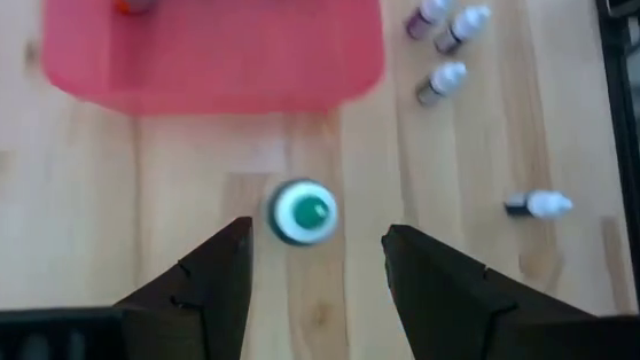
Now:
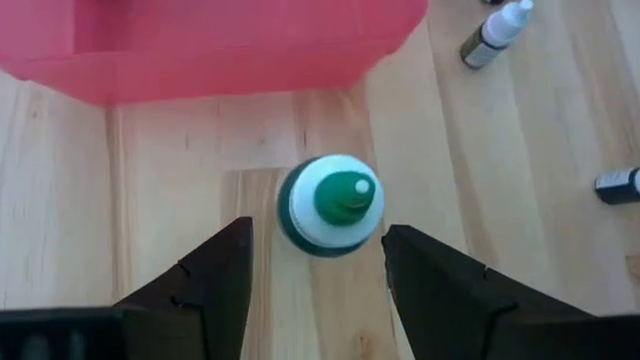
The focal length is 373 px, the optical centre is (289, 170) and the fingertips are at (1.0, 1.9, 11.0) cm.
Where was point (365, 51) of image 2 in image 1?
[337, 96]
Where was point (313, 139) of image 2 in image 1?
[297, 152]
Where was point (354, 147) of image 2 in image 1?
[327, 162]
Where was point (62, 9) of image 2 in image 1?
[102, 39]
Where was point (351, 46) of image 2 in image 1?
[328, 96]
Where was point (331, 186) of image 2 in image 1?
[302, 205]
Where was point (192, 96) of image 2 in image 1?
[203, 112]
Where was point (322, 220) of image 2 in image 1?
[297, 224]
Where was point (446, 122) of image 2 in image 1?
[399, 146]
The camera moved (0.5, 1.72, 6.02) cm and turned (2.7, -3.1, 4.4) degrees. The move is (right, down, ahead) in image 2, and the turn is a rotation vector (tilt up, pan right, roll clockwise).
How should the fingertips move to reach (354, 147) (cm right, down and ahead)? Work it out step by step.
Match in image 1: (327, 162)
Lens distortion: small
Without the rotation = (327, 162) rotated by (-2.7, 3.1, -4.4) degrees = (347, 176)
Shift in y = 176 − 147 = 29 px
Pixels from centre = 176 − 170 = 6 px
Depth = (focal length × move down − pixels from centre × move ahead) ÷ shift = (373 × 1.72 − 6 × 6.02) ÷ 29 = (641.56 − 36.12) ÷ 29 = 605.44 ÷ 29 = 20.9 cm
Right of the camera = (x − centre x) × depth ÷ focal length = (354 − 289) × 20.9 ÷ 373 = 3.6 cm
Down from the camera = (y − centre y) × depth ÷ focal length = (147 − 170) × 20.9 ÷ 373 = -1.3 cm
From the fingertips = (right, down, depth) − fingertips = (3.6, -1.3, 20.9) − (1.0, 1.9, 11.0) = (2.6, -3.2, 9.9) cm
Between the fingers? no
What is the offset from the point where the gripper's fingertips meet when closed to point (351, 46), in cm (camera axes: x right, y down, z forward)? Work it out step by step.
Match in image 1: (328, 96)
Lens distortion: small
Without the rotation = (328, 96) rotated by (-2.7, 3.1, -4.4) degrees = (343, 110)
Shift in y = 110 − 46 = 64 px
Pixels from centre = 110 − 170 = -60 px
Depth = (focal length × move down − pixels from centre × move ahead) ÷ shift = (373 × 1.72 − (-60) × 6.02) ÷ 64 = (641.56 − (-361.2)) ÷ 64 = 1002.76 ÷ 64 = 15.7 cm
Right of the camera = (x − centre x) × depth ÷ focal length = (351 − 289) × 15.7 ÷ 373 = 2.6 cm
Down from the camera = (y − centre y) × depth ÷ focal length = (46 − 170) × 15.7 ÷ 373 = -5.2 cm
From the fingertips = (right, down, depth) − fingertips = (2.6, -5.2, 15.7) − (1.0, 1.9, 11.0) = (1.6, -7.1, 4.7) cm
Between the fingers? no
